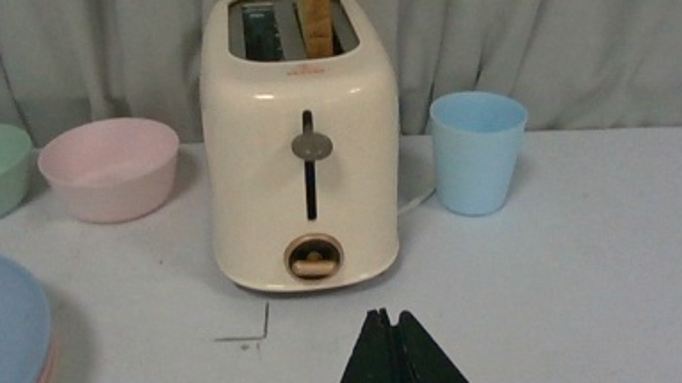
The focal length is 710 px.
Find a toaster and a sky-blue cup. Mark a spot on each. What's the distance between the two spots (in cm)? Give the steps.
Toaster: at (303, 141), depth ~ 41.1 cm
Sky-blue cup: at (478, 152), depth ~ 52.4 cm
Gap in the image plane ~ 12.9 cm
Depth gap = 52.4 - 41.1 = 11.3 cm
Straight-line distance = sqrt(gap in the image plane**2 + depth gap**2) = sqrt(12.9**2 + 11.3**2) = 17.1 cm
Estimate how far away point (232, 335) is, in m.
0.43
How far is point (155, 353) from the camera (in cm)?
42.2
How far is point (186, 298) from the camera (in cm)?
46.2
